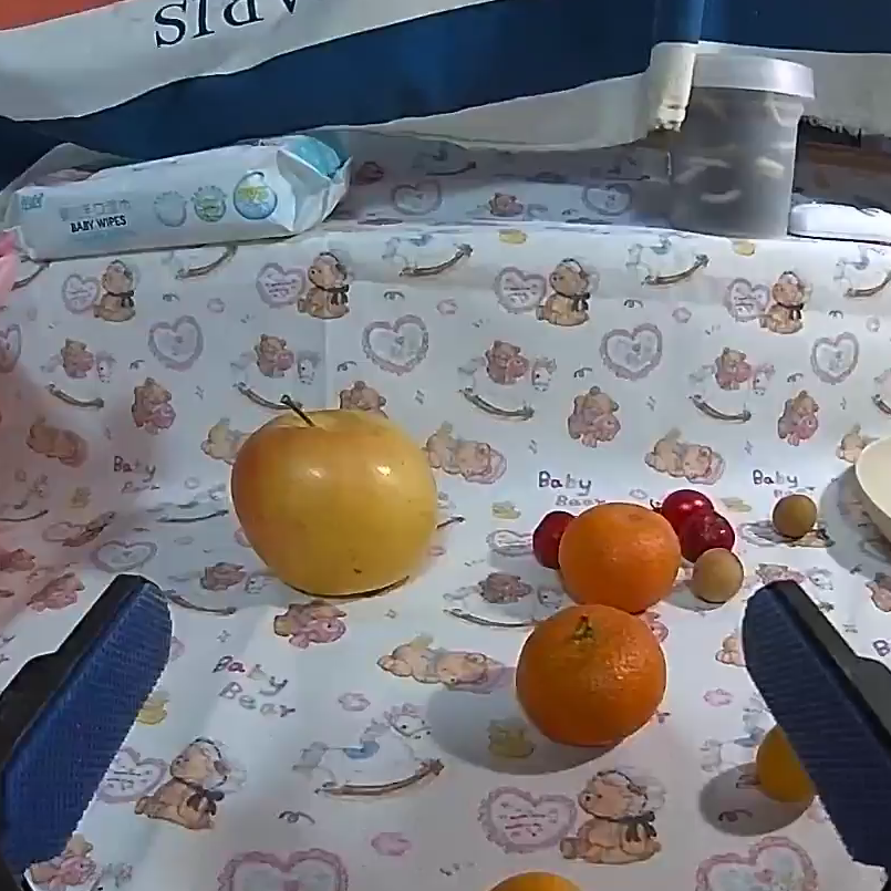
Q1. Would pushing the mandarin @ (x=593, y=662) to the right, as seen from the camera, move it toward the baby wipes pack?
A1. No

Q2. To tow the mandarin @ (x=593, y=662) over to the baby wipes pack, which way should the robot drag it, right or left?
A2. Left

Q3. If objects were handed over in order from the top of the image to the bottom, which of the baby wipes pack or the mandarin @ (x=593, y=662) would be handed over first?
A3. The baby wipes pack

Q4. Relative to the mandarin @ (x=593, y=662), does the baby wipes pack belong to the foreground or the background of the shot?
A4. The background

